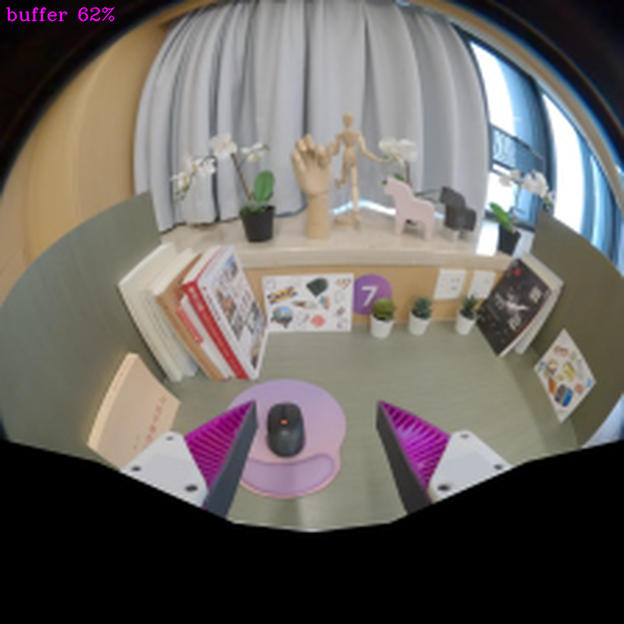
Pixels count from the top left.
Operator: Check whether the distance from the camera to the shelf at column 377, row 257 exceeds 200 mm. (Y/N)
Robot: Y
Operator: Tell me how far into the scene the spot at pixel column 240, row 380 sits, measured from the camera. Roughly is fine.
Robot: Seen from the camera, the spot at pixel column 240, row 380 lies at a depth of 503 mm.
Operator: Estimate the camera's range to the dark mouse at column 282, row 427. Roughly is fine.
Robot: Relative to the camera, the dark mouse at column 282, row 427 sits at a depth of 362 mm.
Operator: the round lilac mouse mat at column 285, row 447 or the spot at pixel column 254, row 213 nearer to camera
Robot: Looking at the round lilac mouse mat at column 285, row 447 and the spot at pixel column 254, row 213, the camera sits closer to the round lilac mouse mat at column 285, row 447.
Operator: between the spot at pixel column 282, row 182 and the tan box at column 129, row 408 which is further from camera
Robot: Of the spot at pixel column 282, row 182 and the tan box at column 129, row 408, the camera is farther from the spot at pixel column 282, row 182.
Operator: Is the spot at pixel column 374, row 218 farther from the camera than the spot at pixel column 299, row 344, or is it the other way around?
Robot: For the spot at pixel column 374, row 218 versus the spot at pixel column 299, row 344, the deeper object is the spot at pixel column 374, row 218.
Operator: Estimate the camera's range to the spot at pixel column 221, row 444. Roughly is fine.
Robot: The z-distance from the camera to the spot at pixel column 221, row 444 is 102 mm.
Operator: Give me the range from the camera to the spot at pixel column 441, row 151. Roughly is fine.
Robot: In this image, the depth of the spot at pixel column 441, row 151 is roughly 682 mm.
